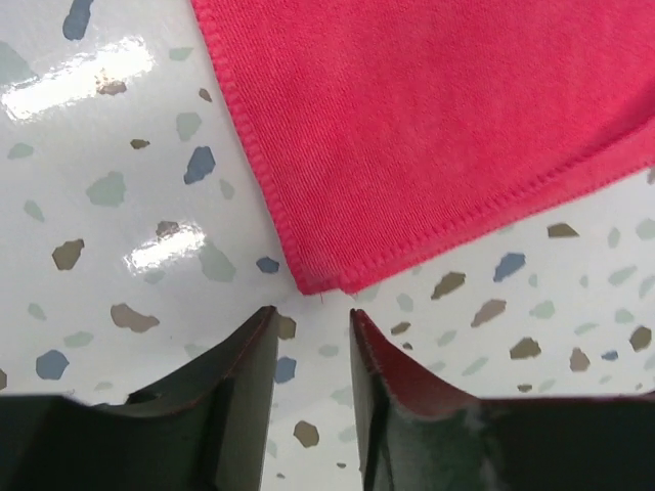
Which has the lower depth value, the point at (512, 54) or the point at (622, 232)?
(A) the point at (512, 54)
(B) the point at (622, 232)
A
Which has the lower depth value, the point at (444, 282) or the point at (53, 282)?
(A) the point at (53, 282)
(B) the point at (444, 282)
A
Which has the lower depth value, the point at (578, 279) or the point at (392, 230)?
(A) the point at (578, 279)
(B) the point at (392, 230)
B
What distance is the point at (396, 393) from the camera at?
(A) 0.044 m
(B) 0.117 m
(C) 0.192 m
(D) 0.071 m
D
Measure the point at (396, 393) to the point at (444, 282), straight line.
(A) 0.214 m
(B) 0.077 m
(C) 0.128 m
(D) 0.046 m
C
